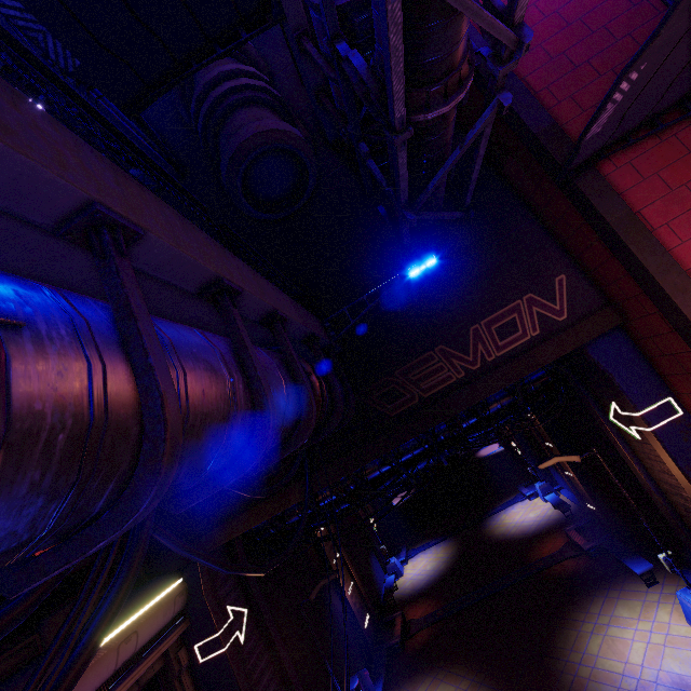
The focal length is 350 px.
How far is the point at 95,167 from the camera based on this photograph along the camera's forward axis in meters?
2.44

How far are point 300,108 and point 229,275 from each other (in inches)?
446

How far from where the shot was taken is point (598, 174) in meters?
7.23

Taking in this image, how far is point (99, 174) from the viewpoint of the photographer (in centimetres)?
244

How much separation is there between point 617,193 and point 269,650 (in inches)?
631

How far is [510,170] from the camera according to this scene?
9.48m

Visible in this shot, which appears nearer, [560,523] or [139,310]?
[139,310]

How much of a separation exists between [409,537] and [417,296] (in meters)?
26.7

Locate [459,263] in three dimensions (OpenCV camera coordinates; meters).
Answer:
(3.22, -2.31, 9.78)

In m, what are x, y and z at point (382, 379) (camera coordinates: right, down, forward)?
(1.04, 0.95, 9.63)

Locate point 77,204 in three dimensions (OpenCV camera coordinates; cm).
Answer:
(-170, -89, 219)

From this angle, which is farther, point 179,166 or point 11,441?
point 179,166

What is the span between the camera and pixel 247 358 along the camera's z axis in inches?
144

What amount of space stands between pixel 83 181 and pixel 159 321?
1.10 meters

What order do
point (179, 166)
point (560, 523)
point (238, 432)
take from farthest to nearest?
point (560, 523) > point (179, 166) > point (238, 432)

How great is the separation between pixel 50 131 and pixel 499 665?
18.9 meters

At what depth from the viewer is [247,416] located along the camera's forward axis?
357 centimetres

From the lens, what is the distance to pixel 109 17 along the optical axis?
6523mm

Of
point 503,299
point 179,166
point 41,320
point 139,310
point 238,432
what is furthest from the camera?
point 179,166

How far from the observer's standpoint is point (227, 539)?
9.69 m

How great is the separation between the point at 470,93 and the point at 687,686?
16960 mm

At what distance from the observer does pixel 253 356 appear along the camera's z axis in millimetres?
3668

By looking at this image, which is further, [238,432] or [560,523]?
[560,523]
